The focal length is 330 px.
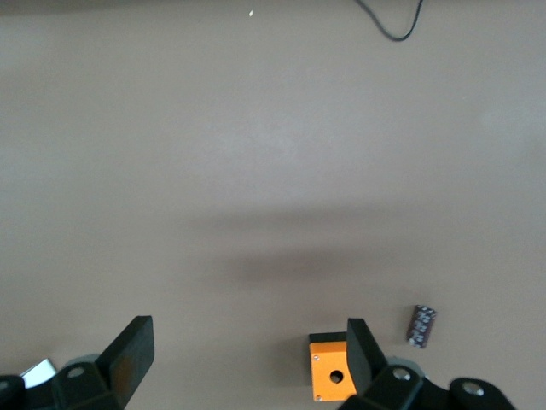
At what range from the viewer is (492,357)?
0.549 meters

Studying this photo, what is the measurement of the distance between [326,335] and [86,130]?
51.5cm

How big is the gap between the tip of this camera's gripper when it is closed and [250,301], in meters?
0.400

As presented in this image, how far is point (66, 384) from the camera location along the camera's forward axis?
0.100 metres

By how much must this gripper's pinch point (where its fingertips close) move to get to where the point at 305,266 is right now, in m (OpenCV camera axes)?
(0.061, 0.039, 0.377)

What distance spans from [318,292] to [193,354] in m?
0.240

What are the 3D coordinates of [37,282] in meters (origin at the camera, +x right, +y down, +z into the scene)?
(-0.407, 0.130, 0.558)

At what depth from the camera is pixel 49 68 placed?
51.8 cm

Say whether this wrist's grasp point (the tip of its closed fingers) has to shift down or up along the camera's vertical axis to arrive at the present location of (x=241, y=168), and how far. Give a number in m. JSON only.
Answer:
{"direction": "up", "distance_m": 0.120}

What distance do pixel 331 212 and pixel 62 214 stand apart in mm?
443

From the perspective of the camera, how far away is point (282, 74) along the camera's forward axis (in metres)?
0.508

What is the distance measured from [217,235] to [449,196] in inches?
14.77

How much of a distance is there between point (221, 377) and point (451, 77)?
2.019 feet

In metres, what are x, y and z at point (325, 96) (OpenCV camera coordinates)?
(0.078, -0.170, 0.510)

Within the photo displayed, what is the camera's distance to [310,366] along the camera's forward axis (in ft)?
1.836

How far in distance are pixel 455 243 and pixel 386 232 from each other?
11.3cm

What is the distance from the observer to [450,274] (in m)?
0.535

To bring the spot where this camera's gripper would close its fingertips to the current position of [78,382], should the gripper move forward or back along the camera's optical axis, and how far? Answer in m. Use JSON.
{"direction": "back", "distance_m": 0.062}

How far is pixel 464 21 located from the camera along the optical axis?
1.612 ft

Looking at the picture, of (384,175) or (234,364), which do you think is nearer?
(384,175)

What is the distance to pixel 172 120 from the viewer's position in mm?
521

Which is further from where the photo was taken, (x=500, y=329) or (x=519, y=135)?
(x=500, y=329)

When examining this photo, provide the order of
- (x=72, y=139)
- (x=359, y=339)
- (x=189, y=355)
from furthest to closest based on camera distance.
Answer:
(x=189, y=355), (x=72, y=139), (x=359, y=339)

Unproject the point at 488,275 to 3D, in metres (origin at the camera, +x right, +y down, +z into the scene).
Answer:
(0.348, 0.113, 0.533)

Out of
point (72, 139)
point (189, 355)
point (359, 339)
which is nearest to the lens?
point (359, 339)

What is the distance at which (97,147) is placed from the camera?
1.738ft
